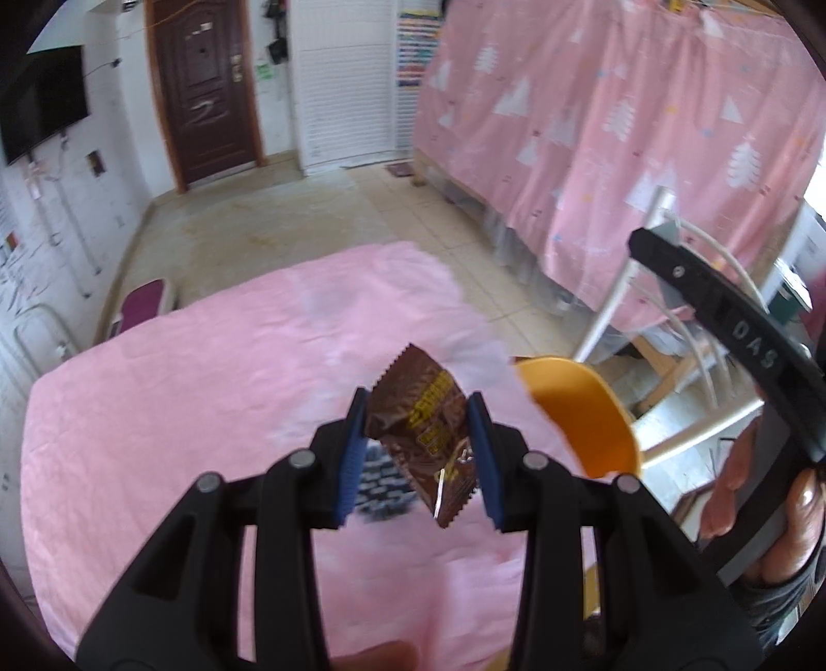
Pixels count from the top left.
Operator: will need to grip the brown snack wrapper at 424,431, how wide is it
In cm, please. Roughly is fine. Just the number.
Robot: 3
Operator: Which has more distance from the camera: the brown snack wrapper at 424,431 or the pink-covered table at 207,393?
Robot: pink-covered table
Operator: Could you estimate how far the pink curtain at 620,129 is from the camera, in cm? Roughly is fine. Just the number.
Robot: 81
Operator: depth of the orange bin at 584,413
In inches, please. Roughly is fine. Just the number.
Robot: 16
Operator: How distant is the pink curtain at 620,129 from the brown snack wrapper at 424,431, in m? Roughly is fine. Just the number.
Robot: 1.26
